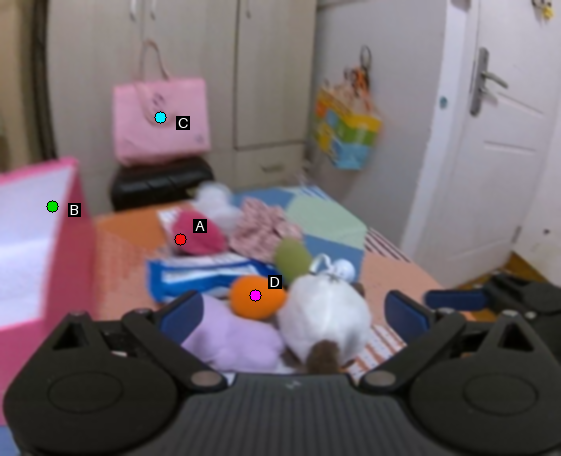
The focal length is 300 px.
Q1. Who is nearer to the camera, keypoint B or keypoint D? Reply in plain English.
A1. Keypoint B and keypoint D differ in depth, and the closer of them is keypoint D.

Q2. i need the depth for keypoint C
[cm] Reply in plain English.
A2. The estimated depth of keypoint C from the camera is 85 cm.

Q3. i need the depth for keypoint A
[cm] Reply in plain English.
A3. Relative to the camera, keypoint A sits at a depth of 30 cm.

